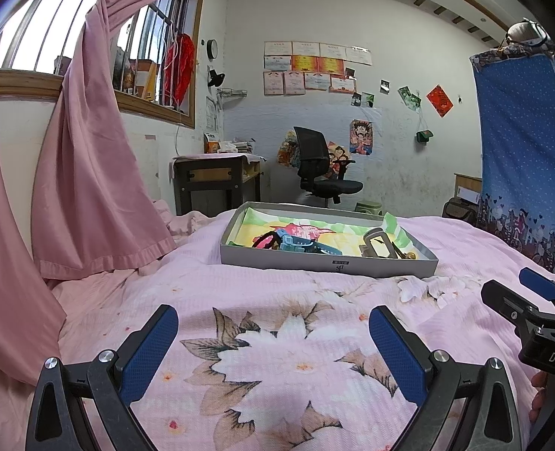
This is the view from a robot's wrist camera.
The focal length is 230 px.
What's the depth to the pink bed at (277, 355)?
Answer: 14.7 centimetres
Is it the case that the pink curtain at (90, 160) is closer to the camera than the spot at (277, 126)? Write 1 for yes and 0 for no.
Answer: 1
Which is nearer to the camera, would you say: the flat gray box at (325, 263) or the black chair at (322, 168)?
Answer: the flat gray box
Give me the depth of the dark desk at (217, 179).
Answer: 116.8 centimetres
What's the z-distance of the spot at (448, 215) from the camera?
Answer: 140.4 centimetres
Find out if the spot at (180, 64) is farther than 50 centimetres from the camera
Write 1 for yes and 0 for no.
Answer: 1
